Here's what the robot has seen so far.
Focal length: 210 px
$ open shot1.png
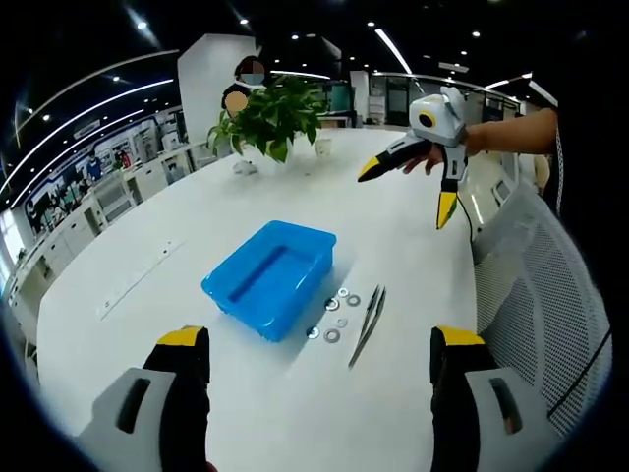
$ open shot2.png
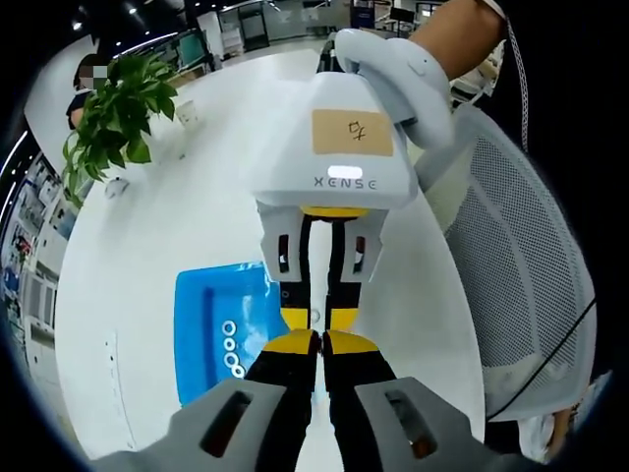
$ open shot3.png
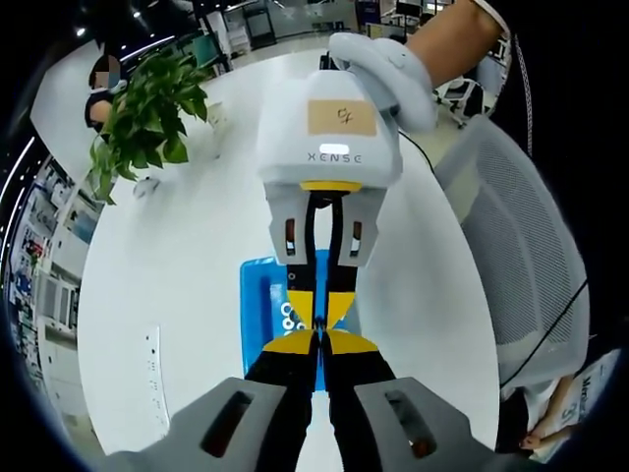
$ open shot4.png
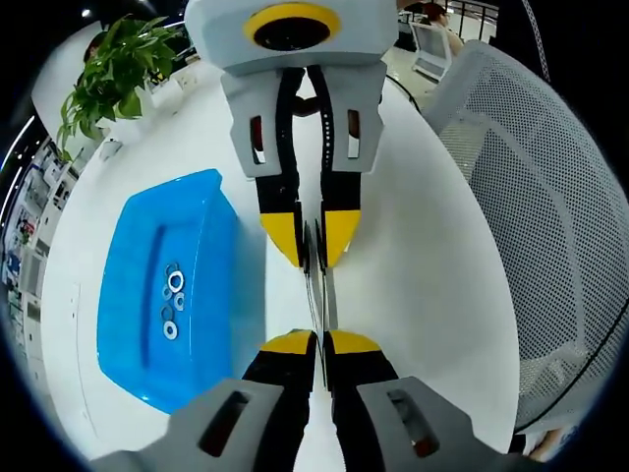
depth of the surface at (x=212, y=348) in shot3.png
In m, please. 0.260 meters
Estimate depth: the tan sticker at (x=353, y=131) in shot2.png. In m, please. 0.056 meters
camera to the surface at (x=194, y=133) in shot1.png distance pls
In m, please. 3.236 meters
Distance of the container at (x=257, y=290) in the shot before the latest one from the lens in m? 0.284 meters
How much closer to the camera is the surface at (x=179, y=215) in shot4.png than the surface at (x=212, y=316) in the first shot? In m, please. 0.087 meters
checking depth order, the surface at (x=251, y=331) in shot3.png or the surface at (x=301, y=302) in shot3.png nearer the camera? the surface at (x=301, y=302) in shot3.png
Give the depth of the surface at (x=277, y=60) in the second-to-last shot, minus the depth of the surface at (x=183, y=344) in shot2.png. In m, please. 0.802 meters
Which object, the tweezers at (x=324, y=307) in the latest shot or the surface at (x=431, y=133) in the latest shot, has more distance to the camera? the surface at (x=431, y=133) in the latest shot
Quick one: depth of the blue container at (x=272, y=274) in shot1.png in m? 0.313 meters
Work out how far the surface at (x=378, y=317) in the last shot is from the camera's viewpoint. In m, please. 0.129 meters
